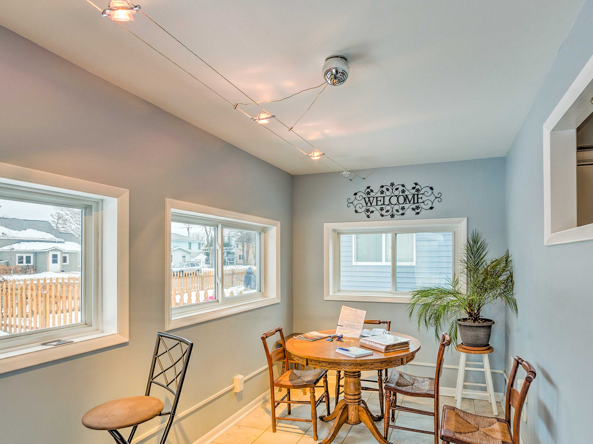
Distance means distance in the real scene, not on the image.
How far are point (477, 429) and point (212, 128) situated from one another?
2.84 meters

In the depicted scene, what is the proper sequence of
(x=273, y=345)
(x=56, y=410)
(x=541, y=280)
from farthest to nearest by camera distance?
(x=273, y=345) > (x=541, y=280) > (x=56, y=410)

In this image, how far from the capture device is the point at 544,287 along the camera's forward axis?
2.24m

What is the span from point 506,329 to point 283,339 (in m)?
2.30

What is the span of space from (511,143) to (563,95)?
1.86 m

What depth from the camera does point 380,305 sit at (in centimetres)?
447

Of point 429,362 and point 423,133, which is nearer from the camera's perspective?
point 423,133

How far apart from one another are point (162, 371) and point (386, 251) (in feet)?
10.2

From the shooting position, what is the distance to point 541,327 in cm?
230

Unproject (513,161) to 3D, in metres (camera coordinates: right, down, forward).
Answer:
(1.97, -0.54, 3.49)

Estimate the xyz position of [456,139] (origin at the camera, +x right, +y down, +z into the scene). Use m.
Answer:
(1.45, -0.74, 3.50)

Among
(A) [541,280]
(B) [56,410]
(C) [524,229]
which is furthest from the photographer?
(C) [524,229]

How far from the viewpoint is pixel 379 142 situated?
3616 millimetres

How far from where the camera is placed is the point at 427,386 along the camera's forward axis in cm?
298

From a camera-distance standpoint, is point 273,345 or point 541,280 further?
point 273,345

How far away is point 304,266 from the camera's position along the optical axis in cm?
488

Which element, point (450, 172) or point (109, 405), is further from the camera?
point (450, 172)

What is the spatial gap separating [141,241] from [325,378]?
6.55 feet

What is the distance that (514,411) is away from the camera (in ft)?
7.66

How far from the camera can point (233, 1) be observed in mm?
1640

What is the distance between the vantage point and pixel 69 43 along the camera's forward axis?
1950 millimetres

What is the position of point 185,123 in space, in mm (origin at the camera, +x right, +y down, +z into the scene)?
(-855, -753, 3020)

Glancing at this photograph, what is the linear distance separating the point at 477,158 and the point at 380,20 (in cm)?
292
